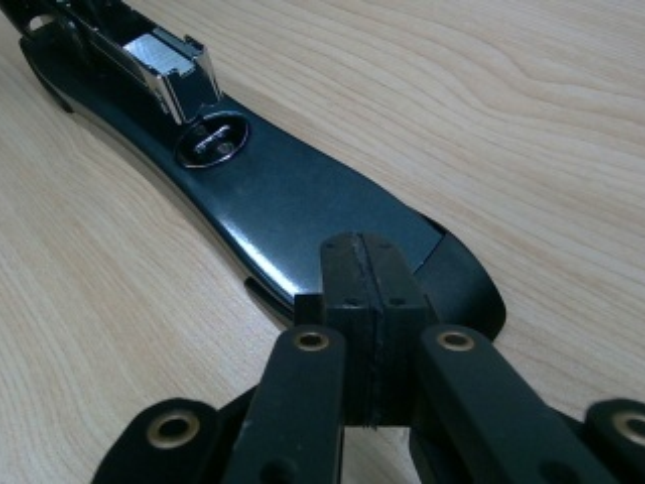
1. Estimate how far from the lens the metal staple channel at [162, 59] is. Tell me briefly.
The distance between the lens and the metal staple channel at [162, 59] is 13.3 centimeters.
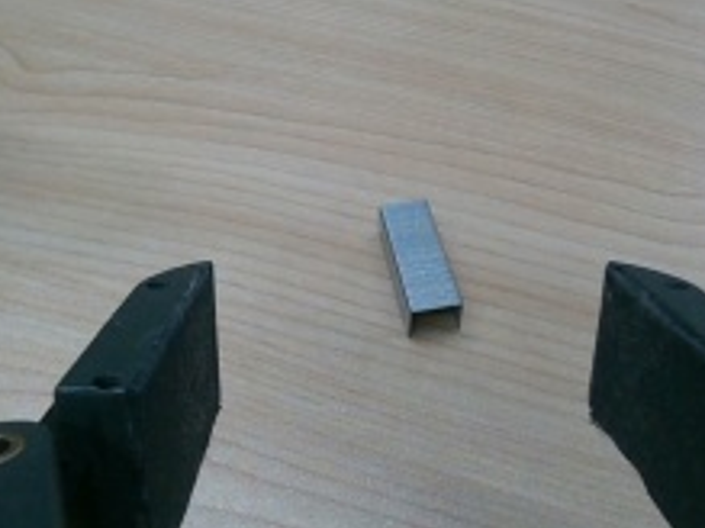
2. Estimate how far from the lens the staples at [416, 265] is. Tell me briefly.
The distance between the lens and the staples at [416, 265] is 16.6 centimeters.
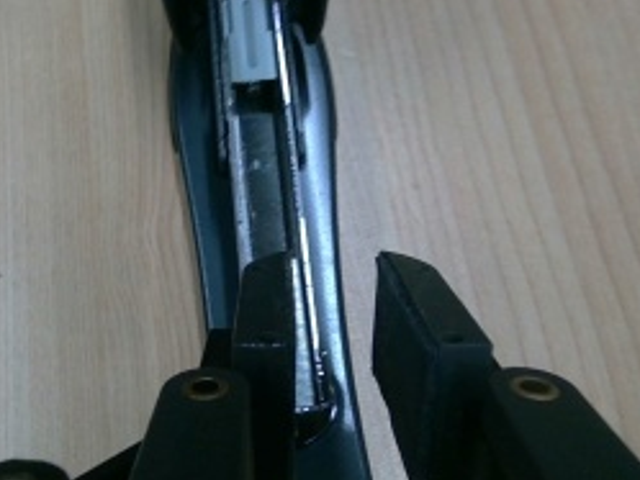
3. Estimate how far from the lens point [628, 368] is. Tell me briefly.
The distance between the lens and point [628, 368] is 17.5 centimeters.
